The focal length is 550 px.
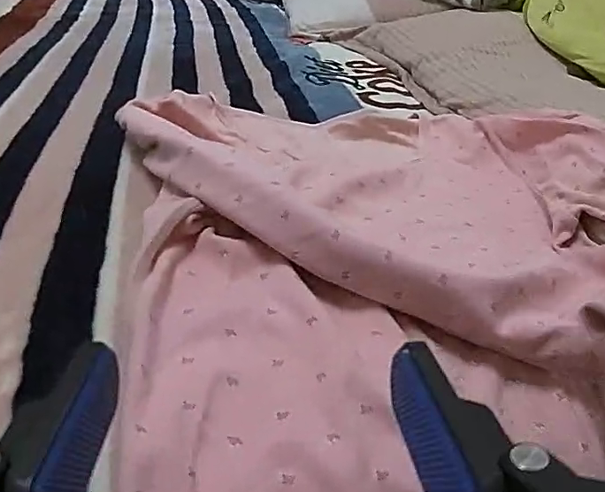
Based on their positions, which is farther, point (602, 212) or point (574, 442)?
point (602, 212)

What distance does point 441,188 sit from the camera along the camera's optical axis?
1.485 feet

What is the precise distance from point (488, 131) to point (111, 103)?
38.7 centimetres

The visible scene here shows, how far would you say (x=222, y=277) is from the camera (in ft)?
0.954

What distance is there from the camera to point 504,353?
273 mm

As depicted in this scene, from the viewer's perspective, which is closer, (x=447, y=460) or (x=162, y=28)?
(x=447, y=460)

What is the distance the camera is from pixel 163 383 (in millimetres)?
221

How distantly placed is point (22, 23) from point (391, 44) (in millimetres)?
621

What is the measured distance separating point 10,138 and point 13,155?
0.123 ft

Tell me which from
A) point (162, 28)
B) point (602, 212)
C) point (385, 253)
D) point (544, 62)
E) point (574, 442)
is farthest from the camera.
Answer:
point (162, 28)

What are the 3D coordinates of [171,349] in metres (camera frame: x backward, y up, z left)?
(-0.241, -0.048, 0.059)

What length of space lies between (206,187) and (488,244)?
20.7 cm

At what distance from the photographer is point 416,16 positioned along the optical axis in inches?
33.29

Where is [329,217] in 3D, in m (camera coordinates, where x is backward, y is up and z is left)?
(-0.307, 0.016, -0.015)

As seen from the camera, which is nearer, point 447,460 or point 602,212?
point 447,460

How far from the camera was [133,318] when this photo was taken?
25.8 centimetres

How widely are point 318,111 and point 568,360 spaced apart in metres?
0.416

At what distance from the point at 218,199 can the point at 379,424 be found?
6.71 inches

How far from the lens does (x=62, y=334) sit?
24.0cm

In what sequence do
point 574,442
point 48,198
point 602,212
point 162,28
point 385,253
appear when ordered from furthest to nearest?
1. point 162,28
2. point 602,212
3. point 48,198
4. point 385,253
5. point 574,442

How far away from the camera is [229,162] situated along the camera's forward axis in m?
0.346

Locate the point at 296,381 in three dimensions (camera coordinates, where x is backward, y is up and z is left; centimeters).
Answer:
(-23.7, -6.1, 0.2)

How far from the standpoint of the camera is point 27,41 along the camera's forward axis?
0.696m
